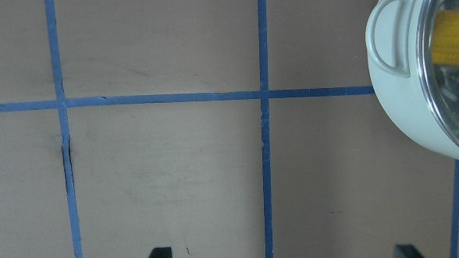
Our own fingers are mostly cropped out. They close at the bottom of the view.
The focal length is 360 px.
What side-to-side motion aligns the claw with the lid?
right: 0.178 m
What is the forward (approach-axis) distance from the jaw tips to the lid?
0.185 m
In the end effector's frame, what's the up/down move from the current aim to the lid?
up: 0.130 m
